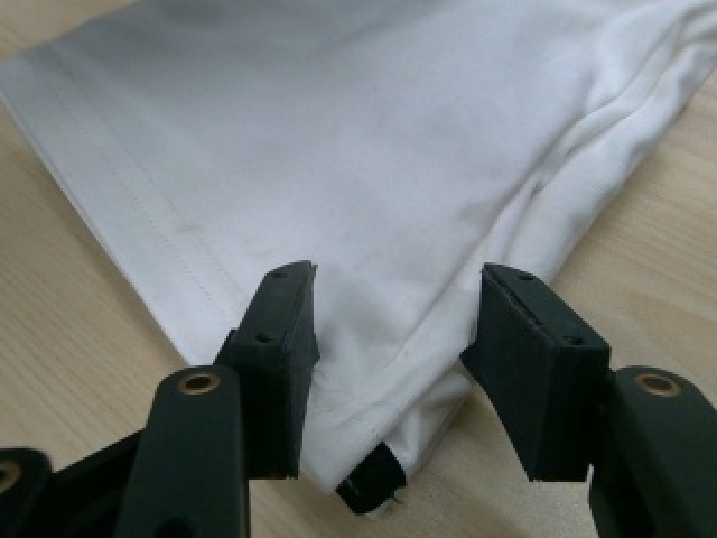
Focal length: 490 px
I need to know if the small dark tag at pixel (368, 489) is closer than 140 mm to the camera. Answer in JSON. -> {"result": true}
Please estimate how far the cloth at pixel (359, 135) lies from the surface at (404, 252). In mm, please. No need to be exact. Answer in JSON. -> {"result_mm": 49}
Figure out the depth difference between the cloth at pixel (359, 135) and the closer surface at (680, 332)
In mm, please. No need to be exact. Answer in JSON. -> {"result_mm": 26}
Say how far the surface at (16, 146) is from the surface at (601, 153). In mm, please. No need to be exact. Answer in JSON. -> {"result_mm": 193}
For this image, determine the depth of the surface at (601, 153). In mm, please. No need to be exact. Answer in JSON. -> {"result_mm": 130}
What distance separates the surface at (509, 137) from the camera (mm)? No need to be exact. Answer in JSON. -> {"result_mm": 138}
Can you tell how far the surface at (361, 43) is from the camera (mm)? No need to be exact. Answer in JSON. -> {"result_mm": 169}
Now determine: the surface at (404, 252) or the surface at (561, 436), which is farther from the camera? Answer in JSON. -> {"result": "surface at (404, 252)"}
